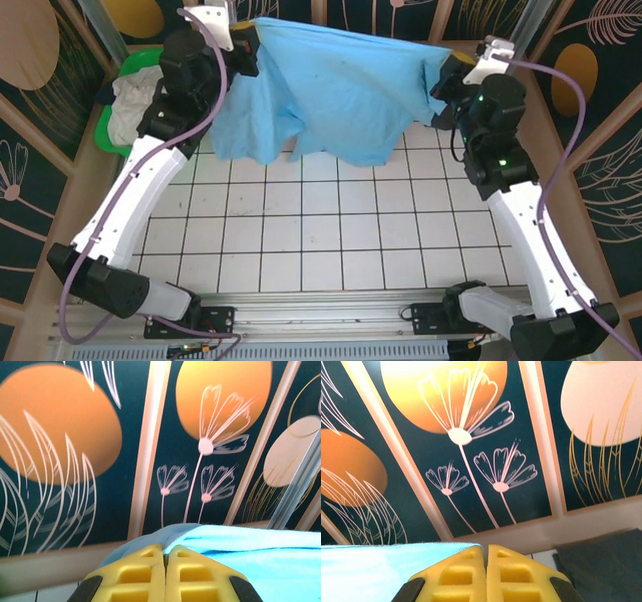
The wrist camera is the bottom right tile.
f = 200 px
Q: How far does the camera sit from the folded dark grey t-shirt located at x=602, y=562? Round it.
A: 48 centimetres
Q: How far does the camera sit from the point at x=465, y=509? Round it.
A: 57 centimetres
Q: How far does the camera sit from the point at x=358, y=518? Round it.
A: 61 centimetres
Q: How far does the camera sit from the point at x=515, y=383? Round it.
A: 42 centimetres
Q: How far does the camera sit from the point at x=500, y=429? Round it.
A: 46 centimetres
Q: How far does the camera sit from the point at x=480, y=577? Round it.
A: 6 centimetres
